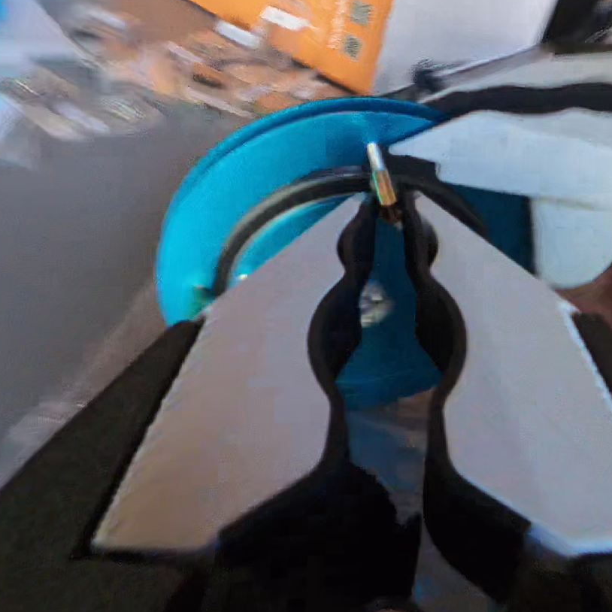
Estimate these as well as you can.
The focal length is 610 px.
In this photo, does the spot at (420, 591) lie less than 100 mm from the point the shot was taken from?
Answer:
No
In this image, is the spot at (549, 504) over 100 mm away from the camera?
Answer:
No
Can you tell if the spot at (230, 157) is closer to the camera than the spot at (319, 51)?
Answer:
Yes
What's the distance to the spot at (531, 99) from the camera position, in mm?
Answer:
165
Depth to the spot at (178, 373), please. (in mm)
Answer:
89
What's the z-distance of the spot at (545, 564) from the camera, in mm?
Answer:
63
